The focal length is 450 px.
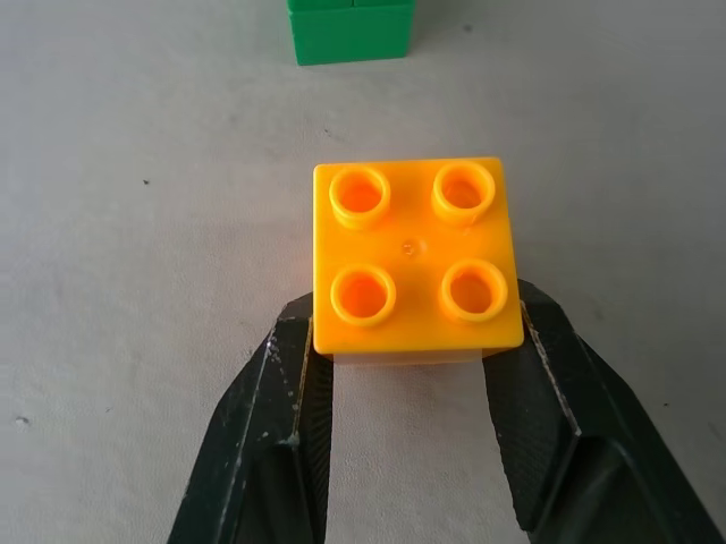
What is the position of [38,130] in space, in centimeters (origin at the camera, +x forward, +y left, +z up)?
(13.0, 9.6, 4.2)

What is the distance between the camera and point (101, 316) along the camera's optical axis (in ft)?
0.38

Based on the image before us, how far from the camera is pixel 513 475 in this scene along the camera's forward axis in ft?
0.25

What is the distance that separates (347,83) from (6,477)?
0.14 m

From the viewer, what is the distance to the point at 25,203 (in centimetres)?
12.3

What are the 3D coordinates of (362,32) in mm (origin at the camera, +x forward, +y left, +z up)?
(129, 0, 71)

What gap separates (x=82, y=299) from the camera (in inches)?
4.57

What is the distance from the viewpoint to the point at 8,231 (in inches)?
4.75

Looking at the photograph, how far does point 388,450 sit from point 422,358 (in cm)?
3.4

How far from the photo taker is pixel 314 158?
131mm

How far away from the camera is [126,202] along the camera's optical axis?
12.4 centimetres

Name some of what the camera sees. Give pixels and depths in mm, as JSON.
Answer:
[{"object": "green cube", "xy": [349, 31], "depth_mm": 129}, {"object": "yellow cube", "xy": [414, 257], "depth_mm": 73}]

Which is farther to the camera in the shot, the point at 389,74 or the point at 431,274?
the point at 389,74

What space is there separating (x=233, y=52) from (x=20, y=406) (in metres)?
0.12

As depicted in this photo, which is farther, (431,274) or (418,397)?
(418,397)

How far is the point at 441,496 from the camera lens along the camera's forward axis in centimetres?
10.0

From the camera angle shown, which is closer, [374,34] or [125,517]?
[125,517]

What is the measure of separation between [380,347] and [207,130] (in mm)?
97
